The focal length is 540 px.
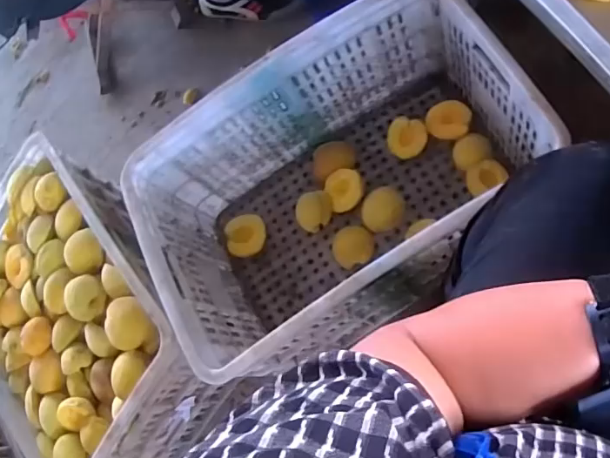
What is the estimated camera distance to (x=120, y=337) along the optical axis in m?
0.71

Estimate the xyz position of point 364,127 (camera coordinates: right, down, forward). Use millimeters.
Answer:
(98, -180, 950)

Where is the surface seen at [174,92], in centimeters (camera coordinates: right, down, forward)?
(-30.6, -30.0, 114.7)

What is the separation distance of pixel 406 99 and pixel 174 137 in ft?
1.38

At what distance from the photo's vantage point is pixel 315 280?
0.91 meters

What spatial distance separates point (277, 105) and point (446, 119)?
0.28 m

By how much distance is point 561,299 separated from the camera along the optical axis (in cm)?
29.2

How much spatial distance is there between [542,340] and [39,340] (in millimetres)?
773

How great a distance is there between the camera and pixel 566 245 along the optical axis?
39.5 cm

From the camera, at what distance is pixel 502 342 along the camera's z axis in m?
0.30

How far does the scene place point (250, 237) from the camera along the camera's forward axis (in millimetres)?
925

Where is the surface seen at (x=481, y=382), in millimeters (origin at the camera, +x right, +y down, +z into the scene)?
(105, 93, 301)

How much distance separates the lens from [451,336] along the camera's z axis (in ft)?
1.02

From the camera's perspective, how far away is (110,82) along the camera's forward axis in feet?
4.04

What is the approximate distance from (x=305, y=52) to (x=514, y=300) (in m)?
0.54

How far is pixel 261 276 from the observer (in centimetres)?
93.6

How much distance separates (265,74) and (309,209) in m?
0.26
